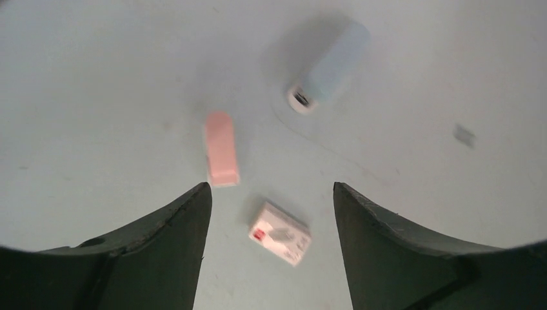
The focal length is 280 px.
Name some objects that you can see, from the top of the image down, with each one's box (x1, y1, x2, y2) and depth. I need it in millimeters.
pink eraser: [205, 112, 239, 186], 234 mm
white rectangular block: [249, 202, 311, 266], 250 mm

